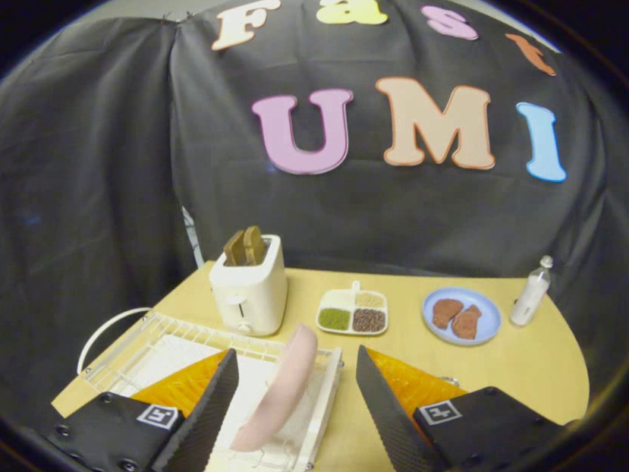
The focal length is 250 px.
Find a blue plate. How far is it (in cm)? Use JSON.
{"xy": [473, 298], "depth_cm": 51.6}
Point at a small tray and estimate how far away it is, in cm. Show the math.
Position in the image: (351, 300)
Edges: (319, 308), (387, 308)
Apparent size = 387 - 319 = 68 px
Physical size ≈ 16.2 cm
Distance from the camera = focal length · physical size / apparent size = 250 · 16.2 / 68 = 59.6 cm
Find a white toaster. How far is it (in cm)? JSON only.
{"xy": [250, 289], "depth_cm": 45.2}
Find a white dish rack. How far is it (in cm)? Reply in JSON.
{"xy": [183, 342], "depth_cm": 46.4}
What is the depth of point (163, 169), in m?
0.780
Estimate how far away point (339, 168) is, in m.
0.720
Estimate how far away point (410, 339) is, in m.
0.466
